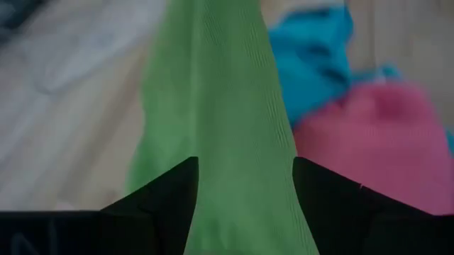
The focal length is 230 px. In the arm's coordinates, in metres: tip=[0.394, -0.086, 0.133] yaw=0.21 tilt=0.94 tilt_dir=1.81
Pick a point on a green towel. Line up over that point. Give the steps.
Green towel: at (246, 204)
Going straight down, the gripper lands at: (246, 220)
Offset right in the image ≈ 0.001 m
Offset up in the image ≈ 0.012 m
Image right, in the arm's axes = (cos(yaw), sin(yaw)) = (cos(0.21), sin(0.21)) = (0.978, 0.208)
Image up, in the arm's axes = (-sin(yaw), cos(yaw)) = (-0.208, 0.978)
Move = offset right × image right + offset up × image up = 0.001 × (0.978, 0.208) + 0.012 × (-0.208, 0.978) = (-0.002, 0.012) m
Target = tip + move = (0.394, -0.086) + (-0.002, 0.012) = (0.392, -0.074) m
Distance to move = √((-0.002)² + 0.012²) = 0.012 m
Lined up already (within 0.02 m)? 0.012 < 0.02, so yes
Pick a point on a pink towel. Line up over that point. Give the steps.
Pink towel: at (372, 137)
Going straight down, the gripper lands at: (246, 220)
Offset right in the image ≈ 0.092 m
Offset up in the image ≈ 0.041 m
Image right, in the arm's axes = (cos(yaw), sin(yaw)) = (cos(0.21), sin(0.21)) = (0.978, 0.208)
Image up, in the arm's axes = (-sin(yaw), cos(yaw)) = (-0.208, 0.978)
Move = offset right × image right + offset up × image up = 0.092 × (0.978, 0.208) + 0.041 × (-0.208, 0.978) = (0.081, 0.059) m
Target = tip + move = (0.394, -0.086) + (0.081, 0.059) = (0.475, -0.027) m
Distance to move = √(0.081² + 0.059²) = 0.100 m
Lined up already (within 0.02 m)? 0.100 ≥ 0.02, so no
